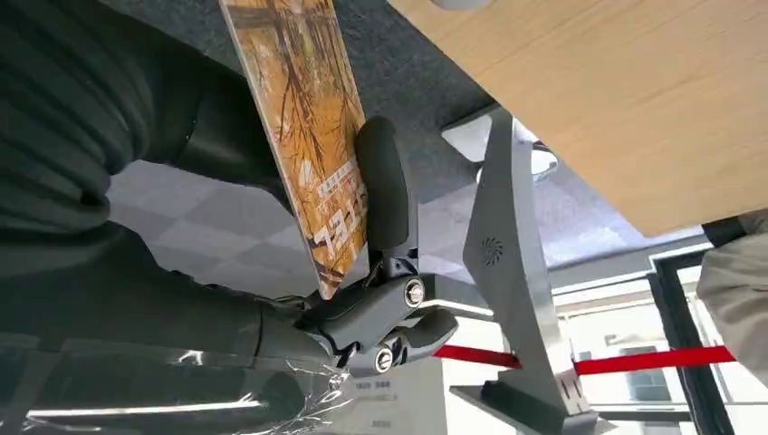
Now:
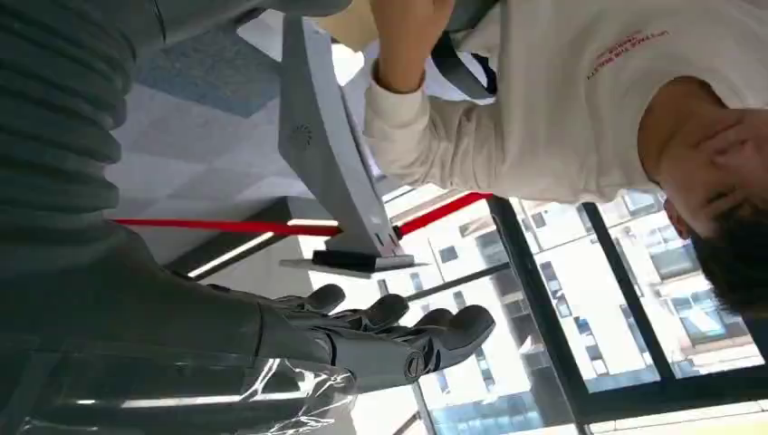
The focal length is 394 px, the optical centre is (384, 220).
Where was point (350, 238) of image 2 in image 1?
[531, 381]
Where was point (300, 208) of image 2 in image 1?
[445, 289]
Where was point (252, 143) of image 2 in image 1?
[420, 225]
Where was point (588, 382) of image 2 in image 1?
out of view
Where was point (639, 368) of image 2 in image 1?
out of view
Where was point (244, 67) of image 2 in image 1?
[436, 162]
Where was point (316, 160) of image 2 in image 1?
[503, 279]
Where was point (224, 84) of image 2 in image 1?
[413, 174]
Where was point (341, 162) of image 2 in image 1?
[532, 287]
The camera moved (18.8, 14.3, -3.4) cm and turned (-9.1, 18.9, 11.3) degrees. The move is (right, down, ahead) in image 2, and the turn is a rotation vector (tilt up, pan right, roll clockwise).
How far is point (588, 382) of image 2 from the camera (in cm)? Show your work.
In image 1: out of view, so can't triangulate
Estimated depth ~ 278.8 cm
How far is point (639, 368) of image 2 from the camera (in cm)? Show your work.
In image 1: out of view, so can't triangulate
Estimated depth ~ 266.2 cm
